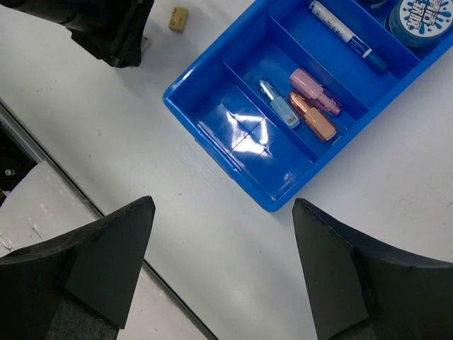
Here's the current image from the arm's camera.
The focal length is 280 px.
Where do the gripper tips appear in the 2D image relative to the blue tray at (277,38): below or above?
below
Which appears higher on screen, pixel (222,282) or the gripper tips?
the gripper tips
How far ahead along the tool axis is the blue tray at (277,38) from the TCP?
30 cm
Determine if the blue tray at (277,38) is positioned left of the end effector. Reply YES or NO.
NO
